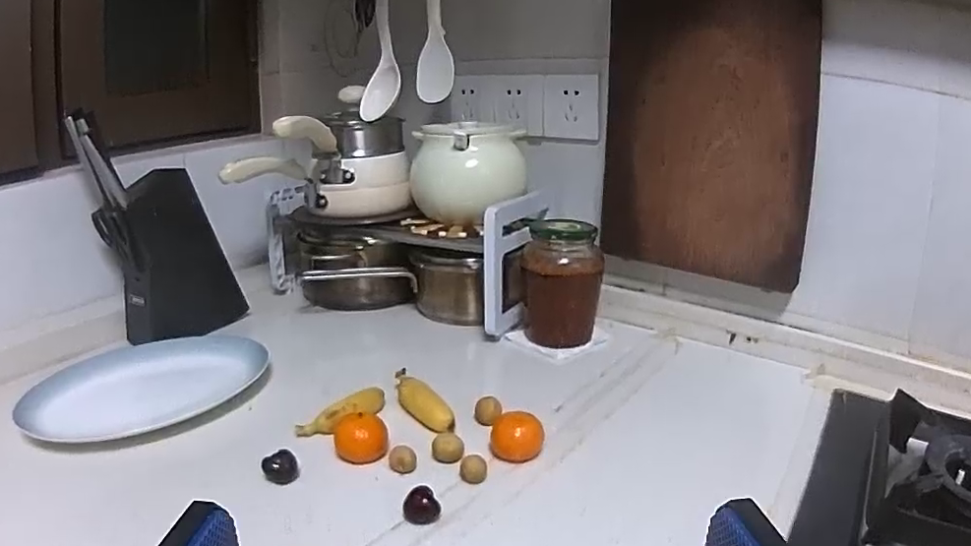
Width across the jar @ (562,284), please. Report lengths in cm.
around 9.8 cm

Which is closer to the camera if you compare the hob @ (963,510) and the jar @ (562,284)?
the hob

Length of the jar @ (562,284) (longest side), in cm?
around 15.8 cm

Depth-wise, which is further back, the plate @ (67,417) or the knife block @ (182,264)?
the knife block

